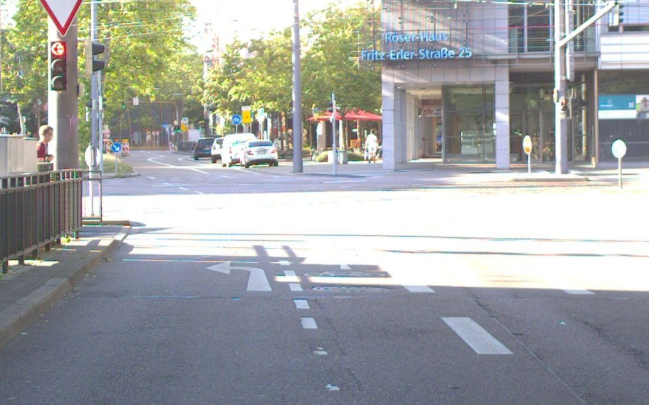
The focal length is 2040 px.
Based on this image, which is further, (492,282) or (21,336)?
(492,282)

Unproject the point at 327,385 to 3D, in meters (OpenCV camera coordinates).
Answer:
(0.01, 1.11, 12.48)

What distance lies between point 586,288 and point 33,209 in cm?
582

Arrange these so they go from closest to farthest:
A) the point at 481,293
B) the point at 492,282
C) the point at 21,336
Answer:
1. the point at 21,336
2. the point at 481,293
3. the point at 492,282

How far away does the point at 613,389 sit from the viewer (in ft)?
40.7

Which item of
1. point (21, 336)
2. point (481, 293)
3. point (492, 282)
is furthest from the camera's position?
point (492, 282)

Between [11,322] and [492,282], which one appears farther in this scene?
[492,282]

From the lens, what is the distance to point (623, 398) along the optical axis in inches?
473

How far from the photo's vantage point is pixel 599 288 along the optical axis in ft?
67.7

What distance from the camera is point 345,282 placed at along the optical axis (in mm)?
21306

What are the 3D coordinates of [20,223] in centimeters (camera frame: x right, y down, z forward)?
(-305, 21, 2044)

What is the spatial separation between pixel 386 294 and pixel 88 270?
11.4 feet

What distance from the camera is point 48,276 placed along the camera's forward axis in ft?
65.9

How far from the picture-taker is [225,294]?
19.5 metres

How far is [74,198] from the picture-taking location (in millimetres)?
26073

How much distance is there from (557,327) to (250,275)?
6335 millimetres

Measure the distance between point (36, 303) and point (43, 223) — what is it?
5.78 meters

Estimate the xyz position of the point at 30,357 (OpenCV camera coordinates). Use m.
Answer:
(-2.02, 1.05, 14.01)

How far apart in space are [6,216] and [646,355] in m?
7.29

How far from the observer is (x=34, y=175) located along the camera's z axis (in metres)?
21.8

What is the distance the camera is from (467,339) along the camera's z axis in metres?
15.4

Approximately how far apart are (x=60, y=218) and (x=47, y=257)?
1115 mm
